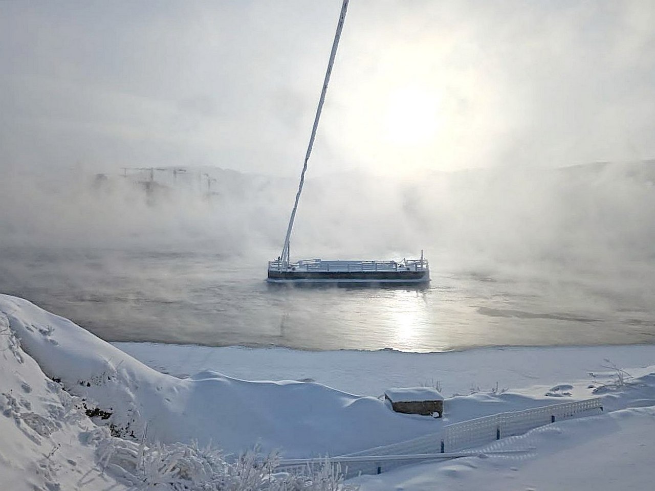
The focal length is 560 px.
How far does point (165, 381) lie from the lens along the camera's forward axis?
880 cm

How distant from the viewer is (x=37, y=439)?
16.0ft

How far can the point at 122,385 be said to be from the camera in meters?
7.89

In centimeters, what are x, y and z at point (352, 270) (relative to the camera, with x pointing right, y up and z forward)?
(177, -174, 3903)

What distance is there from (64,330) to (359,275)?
30.2 metres

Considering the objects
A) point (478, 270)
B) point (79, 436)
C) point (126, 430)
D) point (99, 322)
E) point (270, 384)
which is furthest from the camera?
point (478, 270)

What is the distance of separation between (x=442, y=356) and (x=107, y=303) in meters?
16.6

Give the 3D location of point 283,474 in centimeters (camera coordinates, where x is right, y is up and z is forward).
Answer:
(-46, -237, 577)

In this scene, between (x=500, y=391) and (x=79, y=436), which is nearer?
(x=79, y=436)

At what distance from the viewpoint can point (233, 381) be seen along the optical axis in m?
9.40

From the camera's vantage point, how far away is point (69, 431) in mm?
5445

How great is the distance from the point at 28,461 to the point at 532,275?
39.4m

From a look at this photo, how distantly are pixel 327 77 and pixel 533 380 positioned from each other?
21992mm

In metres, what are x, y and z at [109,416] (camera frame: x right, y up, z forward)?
(-2.80, -2.20, 7.17)

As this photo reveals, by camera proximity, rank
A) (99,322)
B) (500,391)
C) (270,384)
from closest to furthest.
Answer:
(270,384)
(500,391)
(99,322)

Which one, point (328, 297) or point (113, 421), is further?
point (328, 297)

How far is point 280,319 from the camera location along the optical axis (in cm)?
2280

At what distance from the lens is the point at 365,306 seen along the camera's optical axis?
27.6 metres

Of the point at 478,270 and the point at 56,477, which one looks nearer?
the point at 56,477

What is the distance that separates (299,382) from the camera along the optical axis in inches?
379

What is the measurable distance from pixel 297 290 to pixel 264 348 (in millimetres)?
16552

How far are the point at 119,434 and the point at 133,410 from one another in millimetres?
674

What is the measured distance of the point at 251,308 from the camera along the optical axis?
25.6 metres
